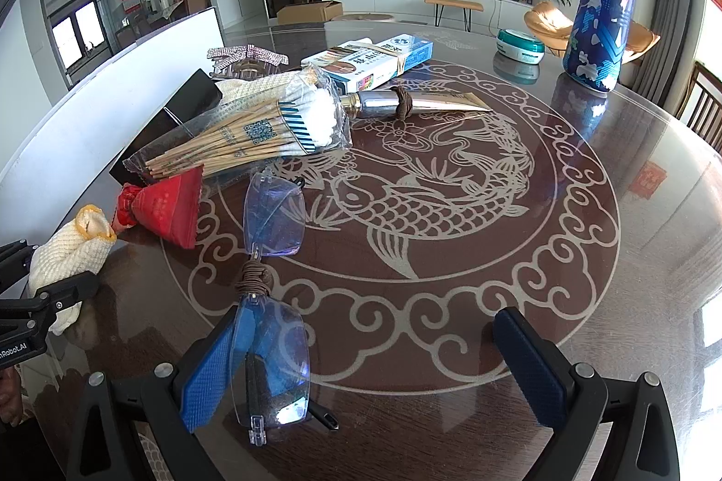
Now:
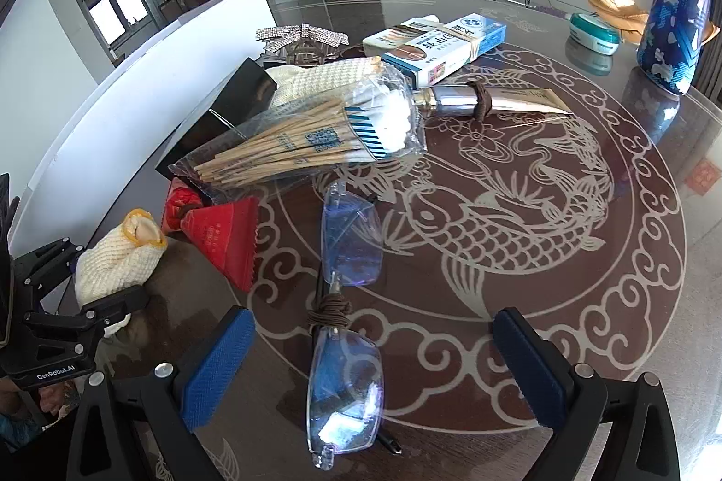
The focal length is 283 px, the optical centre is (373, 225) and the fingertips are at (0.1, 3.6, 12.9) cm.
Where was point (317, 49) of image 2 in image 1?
[260, 67]
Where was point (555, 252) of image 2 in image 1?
[477, 219]
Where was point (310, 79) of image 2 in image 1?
[252, 89]
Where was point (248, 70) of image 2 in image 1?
[198, 79]
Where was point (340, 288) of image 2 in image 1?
[261, 257]
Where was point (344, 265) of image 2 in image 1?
[266, 237]
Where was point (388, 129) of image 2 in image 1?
[315, 122]
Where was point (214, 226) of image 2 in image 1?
[162, 197]
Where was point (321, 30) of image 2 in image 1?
[265, 51]
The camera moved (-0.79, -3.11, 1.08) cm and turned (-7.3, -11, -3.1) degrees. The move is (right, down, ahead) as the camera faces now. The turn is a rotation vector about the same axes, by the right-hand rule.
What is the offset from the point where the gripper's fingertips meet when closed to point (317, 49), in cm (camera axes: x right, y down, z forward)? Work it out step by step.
Same point in image 1: (260, 67)
Lens distortion: too large to triangulate
Depth by eye: about 20.9 cm
Right of the camera: about -4.9 cm
Down from the camera: about -15.4 cm
Offset = (right, down, depth) - fingertips = (-4.9, -15.4, 20.9) - (0.1, 3.6, 12.9) = (-5.0, -19.0, 8.0) cm
Is that point where the fingertips would close? no
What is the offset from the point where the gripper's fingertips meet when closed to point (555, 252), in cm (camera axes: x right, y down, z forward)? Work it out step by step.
Same point in image 1: (477, 219)
Lens distortion: large, but it mostly cancels out here
Without the rotation = (477, 219) rotated by (7.3, 11, 3.1) degrees = (547, 188)
Shift in y = 188 - 252 = -64 px
Pixels from centre = 188 - 225 = -37 px
Depth = (focal length * move down - pixels from centre * move ahead) / shift = (283 * (-3.11) - (-37) * 1.08) / (-64) = (-880.13 - (-39.96)) / (-64) = -840.17 / (-64) = 13.1 cm
Right of the camera: about 9.9 cm
Down from the camera: about 1.5 cm
Offset = (right, down, depth) - fingertips = (9.9, 1.5, 13.1) - (0.1, 3.6, 12.9) = (9.8, -2.1, 0.2) cm
Is that point where the fingertips would close? no
